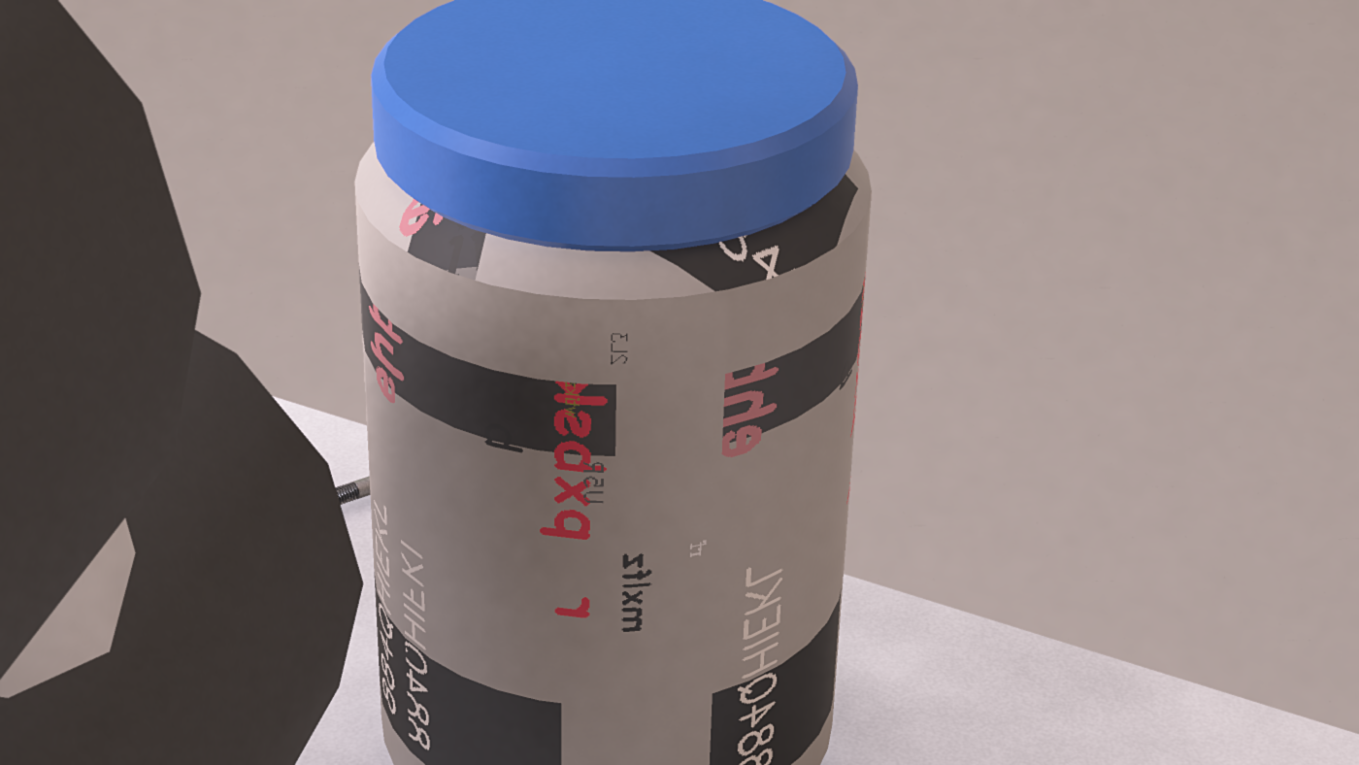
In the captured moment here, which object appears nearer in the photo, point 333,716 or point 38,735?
point 38,735

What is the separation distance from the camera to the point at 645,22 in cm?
38.1

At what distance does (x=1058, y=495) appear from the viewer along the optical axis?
2.07 m

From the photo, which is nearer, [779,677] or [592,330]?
[592,330]

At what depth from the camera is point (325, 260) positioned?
2415 mm

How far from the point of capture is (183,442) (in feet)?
0.96

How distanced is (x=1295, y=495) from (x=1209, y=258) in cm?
44.9

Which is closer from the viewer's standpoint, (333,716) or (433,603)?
(433,603)

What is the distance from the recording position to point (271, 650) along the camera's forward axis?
0.30m

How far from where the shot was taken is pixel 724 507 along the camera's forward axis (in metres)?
0.37

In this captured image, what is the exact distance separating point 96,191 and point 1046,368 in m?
2.10

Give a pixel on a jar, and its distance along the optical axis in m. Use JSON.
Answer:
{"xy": [611, 380], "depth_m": 0.349}

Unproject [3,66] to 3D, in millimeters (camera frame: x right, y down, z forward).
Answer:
(-57, -27, 199)

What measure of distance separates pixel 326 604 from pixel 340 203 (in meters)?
2.25

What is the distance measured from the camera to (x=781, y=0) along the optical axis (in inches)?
120.70

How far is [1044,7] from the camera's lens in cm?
306.8

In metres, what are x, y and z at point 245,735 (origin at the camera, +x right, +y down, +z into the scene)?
(-0.053, 0.043, 0.289)

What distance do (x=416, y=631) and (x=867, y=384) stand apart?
6.072ft
